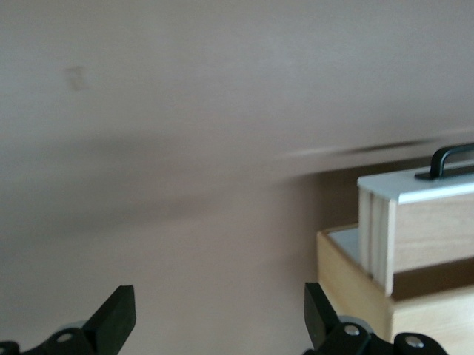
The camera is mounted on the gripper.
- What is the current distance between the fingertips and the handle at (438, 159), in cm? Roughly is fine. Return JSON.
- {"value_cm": 31}
